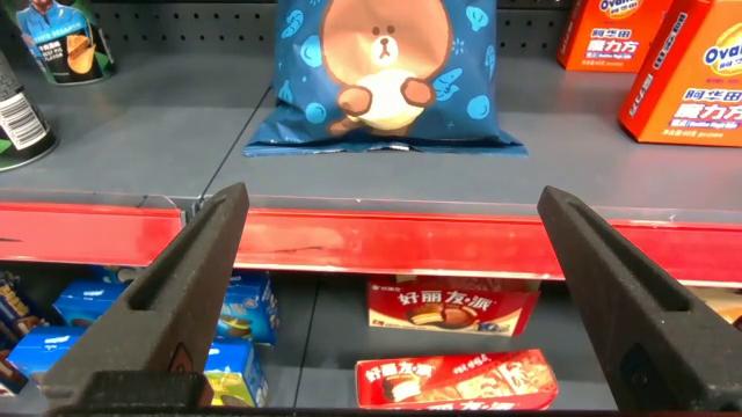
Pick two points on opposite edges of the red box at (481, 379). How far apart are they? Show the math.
Real size ≈ 25.2 cm
Edge pixels: (356, 379), (555, 379)
Size in pixels = 555 - 356 = 199 px
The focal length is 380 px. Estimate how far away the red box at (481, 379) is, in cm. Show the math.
Distance from the camera = focal length · real size / size in pixels = 380 · 25.2 / 199 = 48.1 cm
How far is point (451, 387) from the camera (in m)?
0.464
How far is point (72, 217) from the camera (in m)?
0.249
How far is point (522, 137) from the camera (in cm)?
31.8
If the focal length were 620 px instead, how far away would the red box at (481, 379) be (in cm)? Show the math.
Distance from the camera = focal length · real size / size in pixels = 620 · 25.2 / 199 = 78.5 cm
